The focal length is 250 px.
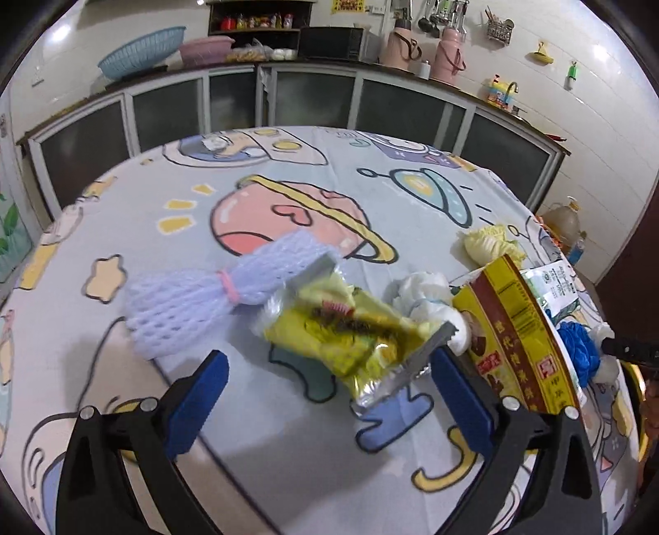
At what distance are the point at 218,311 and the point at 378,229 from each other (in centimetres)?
16.9

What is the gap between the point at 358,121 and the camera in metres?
1.149

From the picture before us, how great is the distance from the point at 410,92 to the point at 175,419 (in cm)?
134.7

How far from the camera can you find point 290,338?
0.398 ft

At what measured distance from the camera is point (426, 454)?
0.367 feet

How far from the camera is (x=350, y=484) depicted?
0.326 feet

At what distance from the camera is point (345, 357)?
4.39 inches

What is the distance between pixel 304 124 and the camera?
131.6 centimetres

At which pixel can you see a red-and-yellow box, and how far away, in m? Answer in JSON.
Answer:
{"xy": [515, 329], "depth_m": 0.109}

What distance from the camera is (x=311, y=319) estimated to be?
0.405 feet

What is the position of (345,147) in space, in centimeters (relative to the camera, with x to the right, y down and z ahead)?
(2.8, -23.5, 40.3)

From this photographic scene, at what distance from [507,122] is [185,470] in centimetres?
138.9

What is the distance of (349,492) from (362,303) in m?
0.102

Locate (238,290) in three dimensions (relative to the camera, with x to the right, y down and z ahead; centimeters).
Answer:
(-5.7, 0.6, 15.2)

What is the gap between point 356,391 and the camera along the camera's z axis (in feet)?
0.349

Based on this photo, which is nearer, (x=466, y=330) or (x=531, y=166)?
(x=466, y=330)

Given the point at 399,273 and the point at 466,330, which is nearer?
the point at 466,330

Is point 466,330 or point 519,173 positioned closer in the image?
point 466,330

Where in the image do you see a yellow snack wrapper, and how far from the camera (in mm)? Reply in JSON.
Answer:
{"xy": [342, 329], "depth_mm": 118}

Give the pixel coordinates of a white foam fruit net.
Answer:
(197, 305)
